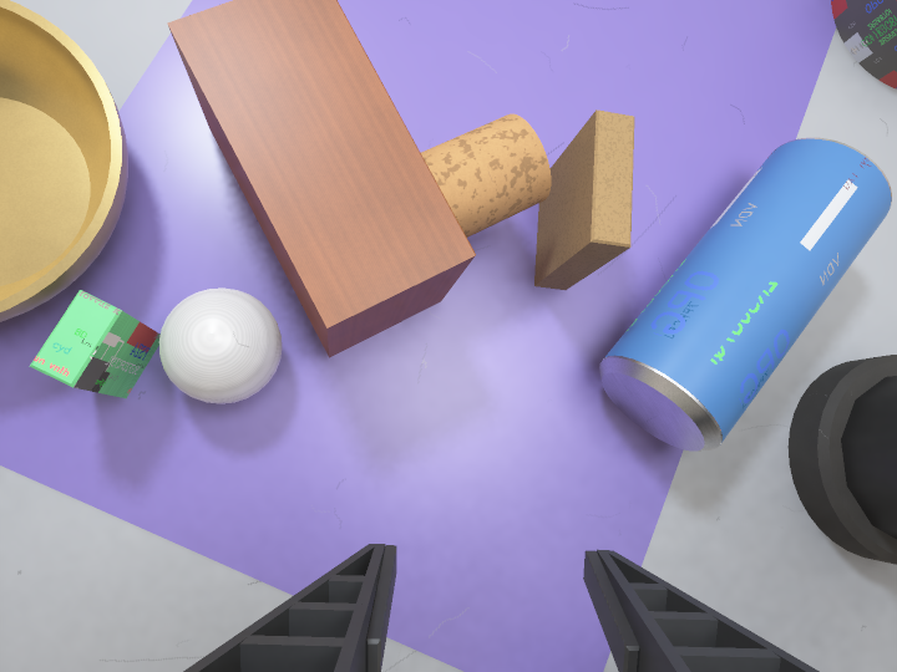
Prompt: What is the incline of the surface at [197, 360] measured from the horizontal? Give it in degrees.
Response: around 25°

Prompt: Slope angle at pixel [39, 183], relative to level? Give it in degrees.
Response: around 0°

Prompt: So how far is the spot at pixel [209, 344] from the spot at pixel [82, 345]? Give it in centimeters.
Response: around 3.6 cm

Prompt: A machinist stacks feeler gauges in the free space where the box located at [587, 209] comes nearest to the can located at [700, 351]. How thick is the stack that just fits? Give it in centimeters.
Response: around 2.6 cm

